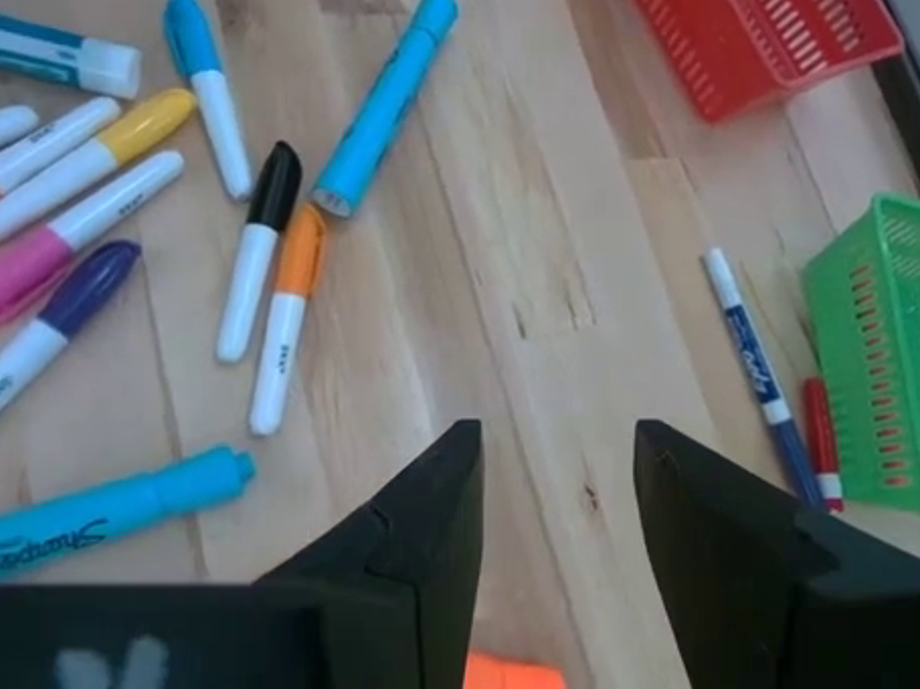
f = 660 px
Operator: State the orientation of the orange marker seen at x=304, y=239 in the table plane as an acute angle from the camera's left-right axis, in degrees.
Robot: 80°
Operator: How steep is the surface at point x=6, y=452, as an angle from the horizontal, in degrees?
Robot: 0°
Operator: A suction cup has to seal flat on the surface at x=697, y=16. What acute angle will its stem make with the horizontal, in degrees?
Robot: 11°
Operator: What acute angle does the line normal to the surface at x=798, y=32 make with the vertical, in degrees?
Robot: 73°
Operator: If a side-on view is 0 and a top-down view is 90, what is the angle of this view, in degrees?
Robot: 66°
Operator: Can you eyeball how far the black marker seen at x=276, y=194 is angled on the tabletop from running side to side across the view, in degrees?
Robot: 79°
